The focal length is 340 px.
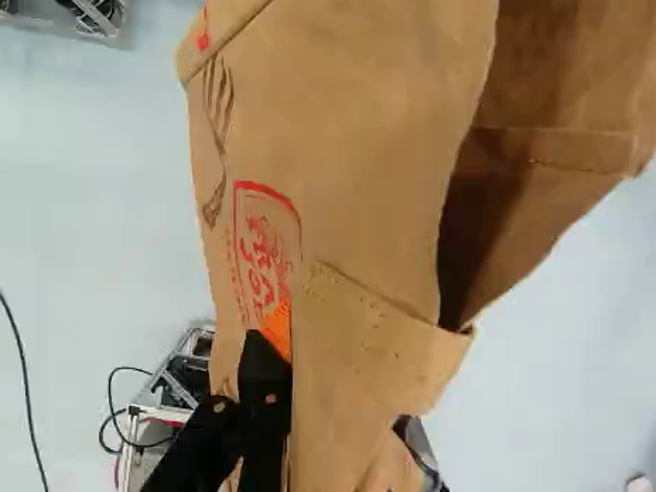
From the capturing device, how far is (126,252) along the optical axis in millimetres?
1168

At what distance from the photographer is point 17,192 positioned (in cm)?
109.3

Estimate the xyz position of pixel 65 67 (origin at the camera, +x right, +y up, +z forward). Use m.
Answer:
(-0.866, 0.594, 1.053)

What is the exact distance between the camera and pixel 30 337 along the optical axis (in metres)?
1.168

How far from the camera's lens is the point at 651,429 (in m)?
1.514

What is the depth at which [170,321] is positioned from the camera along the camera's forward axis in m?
1.225

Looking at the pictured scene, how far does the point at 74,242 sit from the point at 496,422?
1.788 m

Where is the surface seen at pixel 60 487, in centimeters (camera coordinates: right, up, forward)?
(-112.8, -101.9, 125.5)

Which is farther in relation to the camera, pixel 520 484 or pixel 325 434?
pixel 520 484

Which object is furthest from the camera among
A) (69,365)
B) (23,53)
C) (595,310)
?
(595,310)

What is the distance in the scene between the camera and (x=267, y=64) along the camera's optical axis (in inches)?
4.71

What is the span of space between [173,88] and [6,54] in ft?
1.853

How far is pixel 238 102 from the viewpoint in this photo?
0.473 feet

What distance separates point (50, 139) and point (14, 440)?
121.2 cm

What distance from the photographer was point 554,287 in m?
1.359

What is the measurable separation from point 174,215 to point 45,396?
2.989 ft

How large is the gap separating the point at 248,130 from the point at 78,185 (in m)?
1.297

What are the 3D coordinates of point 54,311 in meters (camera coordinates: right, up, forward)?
(-1.036, -0.247, 1.167)

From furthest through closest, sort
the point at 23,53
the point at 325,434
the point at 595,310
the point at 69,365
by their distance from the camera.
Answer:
the point at 595,310
the point at 69,365
the point at 23,53
the point at 325,434

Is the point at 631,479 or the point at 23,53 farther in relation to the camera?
the point at 631,479

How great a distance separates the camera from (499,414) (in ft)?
4.651

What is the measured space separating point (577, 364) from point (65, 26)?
2220mm

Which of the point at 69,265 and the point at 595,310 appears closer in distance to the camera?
the point at 69,265
